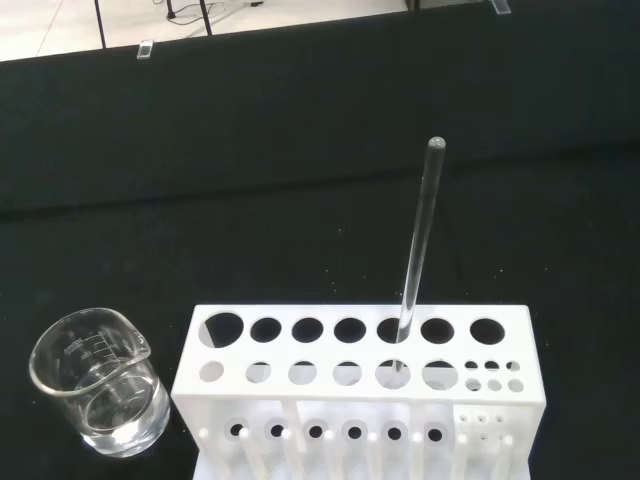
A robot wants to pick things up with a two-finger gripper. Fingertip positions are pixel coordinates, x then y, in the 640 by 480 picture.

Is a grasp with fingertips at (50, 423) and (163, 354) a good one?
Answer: Yes

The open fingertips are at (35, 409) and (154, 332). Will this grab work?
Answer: Yes

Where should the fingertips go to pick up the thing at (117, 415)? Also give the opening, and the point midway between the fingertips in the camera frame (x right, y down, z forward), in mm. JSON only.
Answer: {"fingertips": [[34, 412], [154, 331]], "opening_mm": 90, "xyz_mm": [-155, 89, 422]}

